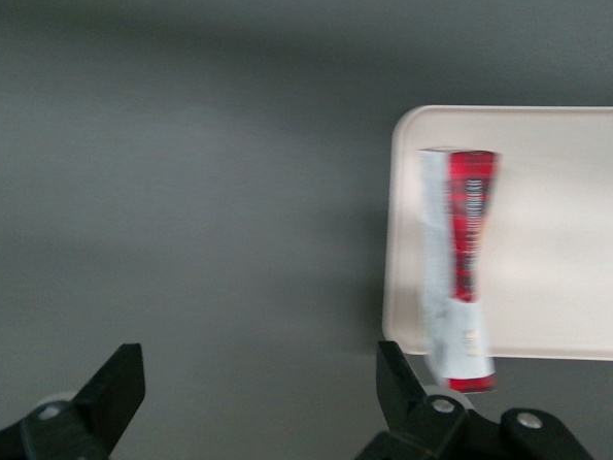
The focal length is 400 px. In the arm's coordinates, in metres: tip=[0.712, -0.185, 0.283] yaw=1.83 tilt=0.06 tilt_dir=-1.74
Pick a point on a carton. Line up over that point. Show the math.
Carton: at (457, 264)
Where the gripper would land: (287, 230)
Error right in the image ≈ 0.144 m
Error up in the image ≈ -0.010 m
Image right, in the arm's axes = (cos(yaw), sin(yaw)) = (cos(1.83), sin(1.83)) = (-0.256, 0.967)
Image up, in the arm's axes = (-sin(yaw), cos(yaw)) = (-0.967, -0.256)
Move = error right * image right + error up * image up = 0.144 * (-0.256, 0.967) + (-0.010) * (-0.967, -0.256) = (-0.027, 0.142) m
Target = tip + move = (0.712, -0.185) + (-0.027, 0.142) = (0.685, -0.043) m
Length of the move = sqrt((-0.027)^2 + 0.142^2) = 0.145 m
Lined up to begin with (within 0.02 m)? 0.145 >= 0.02, so no
